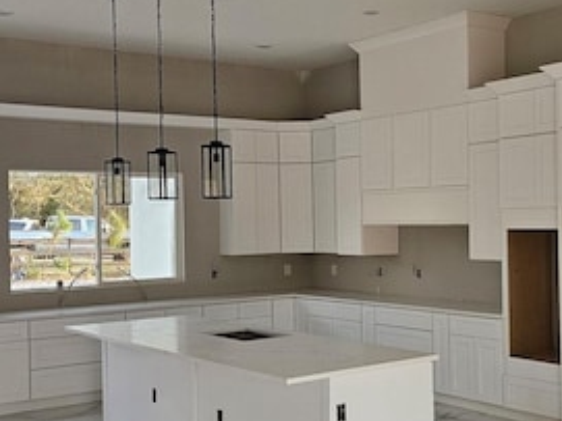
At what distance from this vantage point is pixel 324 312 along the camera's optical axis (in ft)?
28.5

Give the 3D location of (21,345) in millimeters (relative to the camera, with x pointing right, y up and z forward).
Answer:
(-2074, -1101, 7749)

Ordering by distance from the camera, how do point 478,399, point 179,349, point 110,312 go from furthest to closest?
point 110,312, point 478,399, point 179,349

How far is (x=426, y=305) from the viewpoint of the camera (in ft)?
24.8

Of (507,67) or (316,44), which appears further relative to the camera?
(316,44)

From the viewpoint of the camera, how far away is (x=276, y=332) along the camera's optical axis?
6236 millimetres

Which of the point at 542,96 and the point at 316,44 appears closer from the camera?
the point at 542,96

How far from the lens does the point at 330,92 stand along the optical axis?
957 centimetres

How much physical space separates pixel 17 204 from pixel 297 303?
272cm

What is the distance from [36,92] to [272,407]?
4.63m

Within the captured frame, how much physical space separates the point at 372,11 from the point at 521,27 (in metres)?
1.22

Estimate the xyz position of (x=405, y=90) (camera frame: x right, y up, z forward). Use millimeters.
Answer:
(1073, 1039, 7674)

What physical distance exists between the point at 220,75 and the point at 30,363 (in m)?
3.47

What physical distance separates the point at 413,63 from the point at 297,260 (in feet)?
10.1

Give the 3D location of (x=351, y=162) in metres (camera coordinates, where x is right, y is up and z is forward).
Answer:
(0.67, 0.45, 8.48)

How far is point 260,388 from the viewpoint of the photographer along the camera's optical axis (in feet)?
16.7

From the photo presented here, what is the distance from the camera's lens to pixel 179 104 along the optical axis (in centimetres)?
921

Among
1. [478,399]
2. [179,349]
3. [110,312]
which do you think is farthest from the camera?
[110,312]

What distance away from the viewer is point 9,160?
8.29 metres

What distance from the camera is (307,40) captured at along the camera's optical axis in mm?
8282

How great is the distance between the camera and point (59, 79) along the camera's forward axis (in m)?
8.62

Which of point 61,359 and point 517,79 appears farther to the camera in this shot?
point 61,359

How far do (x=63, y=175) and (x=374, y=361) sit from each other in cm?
473
